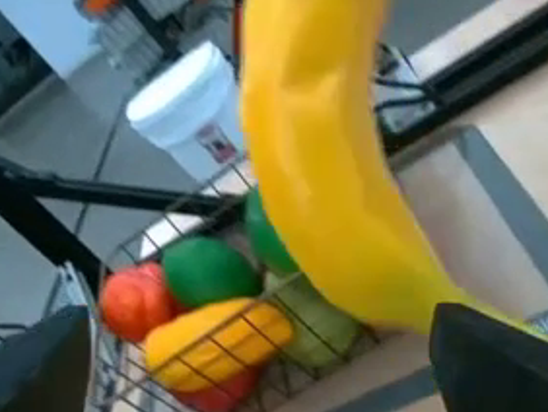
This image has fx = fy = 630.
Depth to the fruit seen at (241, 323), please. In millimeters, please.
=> about 458 millimeters
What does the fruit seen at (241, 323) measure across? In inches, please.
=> about 2.2 inches
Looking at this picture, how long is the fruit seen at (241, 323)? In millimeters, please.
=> about 109 millimeters
